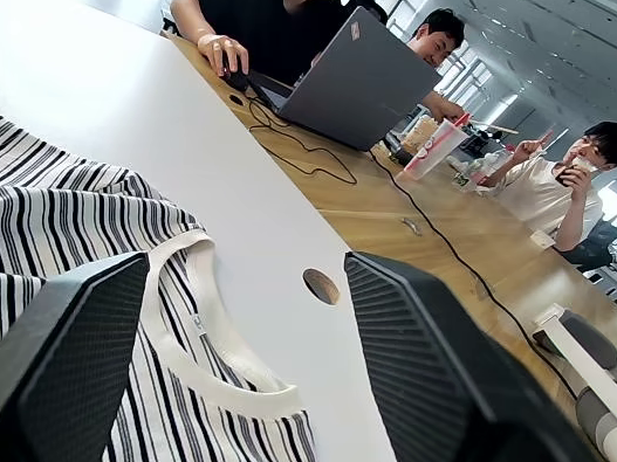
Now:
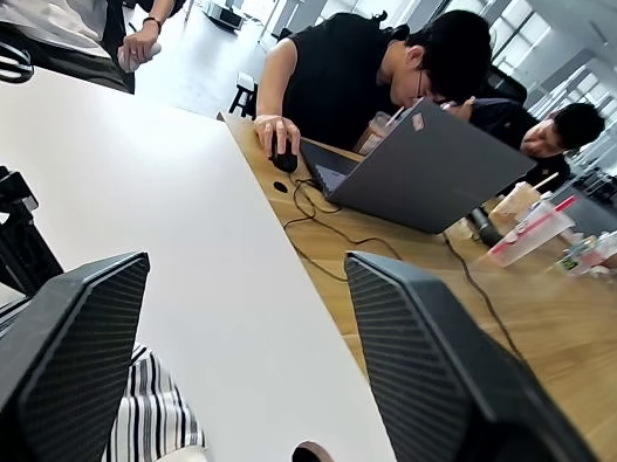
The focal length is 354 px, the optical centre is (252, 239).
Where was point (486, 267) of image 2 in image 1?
[405, 180]
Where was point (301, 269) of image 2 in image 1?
[273, 161]
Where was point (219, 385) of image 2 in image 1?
[237, 228]
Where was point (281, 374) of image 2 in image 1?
[281, 227]
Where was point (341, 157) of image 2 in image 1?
[279, 85]
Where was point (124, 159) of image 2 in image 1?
[88, 53]
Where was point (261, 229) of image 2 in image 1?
[231, 129]
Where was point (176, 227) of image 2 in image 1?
[158, 115]
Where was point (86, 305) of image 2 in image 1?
on the gripper
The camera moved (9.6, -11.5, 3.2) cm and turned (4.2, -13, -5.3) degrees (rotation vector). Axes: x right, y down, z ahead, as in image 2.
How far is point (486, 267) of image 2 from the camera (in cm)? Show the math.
Match in image 1: (405, 180)
Lens distortion: small
Corrected for the turn = (405, 180) rotated by (-4.2, 13, 5.3) degrees = (515, 220)
Disparity in y = 220 - 267 = -47 px
Pixels from centre = 220 - 239 = -19 px
Depth = (focal length * move down - pixels from centre * move ahead) / disparity = (354 * (-11.5) - (-19) * 3.2) / (-47) = (-4071 - (-60.8)) / (-47) = -4010.2 / (-47) = 85.3 cm
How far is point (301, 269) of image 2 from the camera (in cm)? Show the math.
Match in image 1: (273, 161)
Lens distortion: small
Corrected for the turn = (273, 161) rotated by (-4.2, 13, 5.3) degrees = (361, 191)
Disparity in y = 191 - 269 = -78 px
Pixels from centre = 191 - 239 = -48 px
Depth = (focal length * move down - pixels from centre * move ahead) / disparity = (354 * (-11.5) - (-48) * 3.2) / (-78) = (-4071 - (-153.6)) / (-78) = -3917.4 / (-78) = 50.2 cm
